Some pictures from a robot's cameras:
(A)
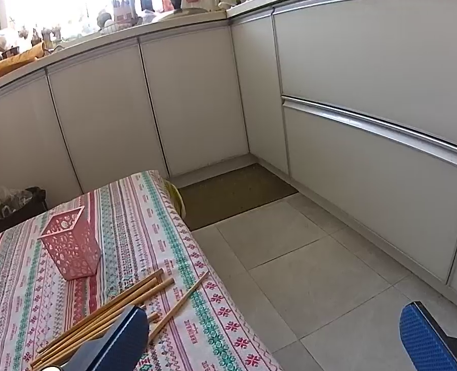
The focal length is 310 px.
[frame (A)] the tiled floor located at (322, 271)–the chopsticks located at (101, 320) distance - 622 millimetres
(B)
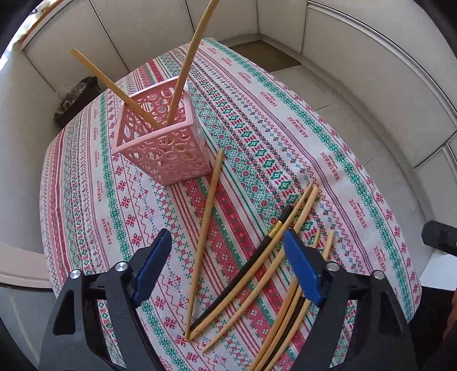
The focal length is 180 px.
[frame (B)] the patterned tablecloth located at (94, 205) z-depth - 217 millimetres
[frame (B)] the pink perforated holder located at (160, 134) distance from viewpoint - 123 millimetres
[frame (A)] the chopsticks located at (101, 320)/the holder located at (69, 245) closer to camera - the chopsticks
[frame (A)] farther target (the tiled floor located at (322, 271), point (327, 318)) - the tiled floor located at (322, 271)
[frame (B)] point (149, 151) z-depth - 139 millimetres
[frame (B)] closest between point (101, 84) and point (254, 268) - point (254, 268)
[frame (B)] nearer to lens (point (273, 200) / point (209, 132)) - point (273, 200)
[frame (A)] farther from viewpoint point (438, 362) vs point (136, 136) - point (136, 136)
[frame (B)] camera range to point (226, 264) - 174 millimetres
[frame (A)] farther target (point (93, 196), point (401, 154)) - point (93, 196)
